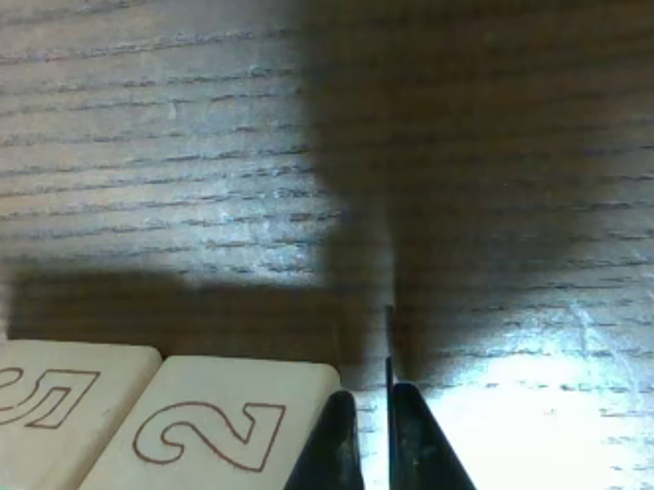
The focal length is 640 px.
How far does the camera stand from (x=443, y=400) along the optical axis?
0.330ft

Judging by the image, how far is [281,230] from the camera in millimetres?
92

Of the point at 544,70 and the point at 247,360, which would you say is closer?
the point at 544,70

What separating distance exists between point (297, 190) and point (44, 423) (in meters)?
0.051

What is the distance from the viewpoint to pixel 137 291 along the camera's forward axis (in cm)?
10.4

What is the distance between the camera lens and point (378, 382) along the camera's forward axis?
10.2 cm

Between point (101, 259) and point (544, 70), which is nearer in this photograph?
point (544, 70)

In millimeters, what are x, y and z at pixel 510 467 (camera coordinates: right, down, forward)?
(30, 36, 104)

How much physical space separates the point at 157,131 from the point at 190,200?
1.1cm

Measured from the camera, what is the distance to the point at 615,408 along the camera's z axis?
0.094 m

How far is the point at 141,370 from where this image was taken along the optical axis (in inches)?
4.12

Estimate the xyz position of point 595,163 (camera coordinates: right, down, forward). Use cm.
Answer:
(3.3, -1.0, 7.7)

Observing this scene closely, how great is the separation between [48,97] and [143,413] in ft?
0.156

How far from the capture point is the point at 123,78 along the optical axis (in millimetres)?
86

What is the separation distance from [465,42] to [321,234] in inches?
1.29

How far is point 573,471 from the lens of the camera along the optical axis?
10.2 cm

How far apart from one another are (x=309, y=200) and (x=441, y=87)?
24mm

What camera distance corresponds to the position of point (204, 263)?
0.098m

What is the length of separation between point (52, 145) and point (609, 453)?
0.314 ft

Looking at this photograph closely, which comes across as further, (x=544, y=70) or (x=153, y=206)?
(x=153, y=206)

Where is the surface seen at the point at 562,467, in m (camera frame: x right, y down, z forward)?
(0.038, 0.035, 0.102)
